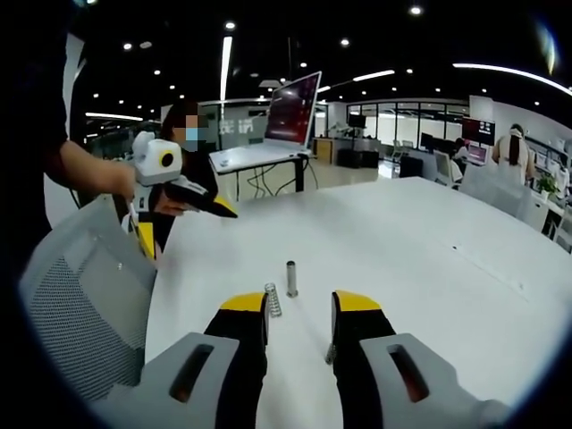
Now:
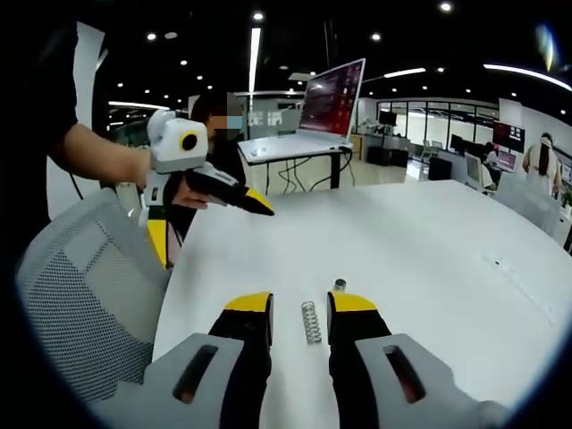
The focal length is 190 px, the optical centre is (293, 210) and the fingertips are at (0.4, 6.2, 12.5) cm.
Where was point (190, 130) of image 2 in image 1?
[168, 149]
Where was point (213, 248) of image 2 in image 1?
[192, 252]
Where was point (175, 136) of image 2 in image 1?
[156, 154]
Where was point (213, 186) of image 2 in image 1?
[187, 195]
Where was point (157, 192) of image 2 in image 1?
[144, 201]
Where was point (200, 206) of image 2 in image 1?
[178, 213]
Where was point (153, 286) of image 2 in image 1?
[140, 288]
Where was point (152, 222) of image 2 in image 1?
[144, 227]
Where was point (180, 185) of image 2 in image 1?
[160, 195]
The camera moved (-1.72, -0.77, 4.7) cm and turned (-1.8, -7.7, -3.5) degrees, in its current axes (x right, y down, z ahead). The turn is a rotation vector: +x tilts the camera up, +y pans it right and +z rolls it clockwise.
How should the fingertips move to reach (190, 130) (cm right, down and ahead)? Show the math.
Same point in image 1: (168, 149)
Lens distortion: too large to triangulate
Depth by eye ≈ 19.2 cm
Right of the camera ≈ -12.5 cm
Down from the camera ≈ -9.8 cm
From the fingertips = (right, down, depth) − fingertips = (-12.5, -9.8, 19.2) − (0.4, 6.2, 12.5) = (-12.9, -16.0, 6.7) cm
Between the fingers? no
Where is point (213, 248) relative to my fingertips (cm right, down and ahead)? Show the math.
Same point in image 1: (192, 252)
Lens distortion: too large to triangulate
Depth by eye ≈ 32.3 cm
Right of the camera ≈ -14.8 cm
Down from the camera ≈ 7.1 cm
From the fingertips = (right, down, depth) − fingertips = (-14.8, 7.1, 32.3) − (0.4, 6.2, 12.5) = (-15.2, 0.9, 19.8) cm
Between the fingers? no
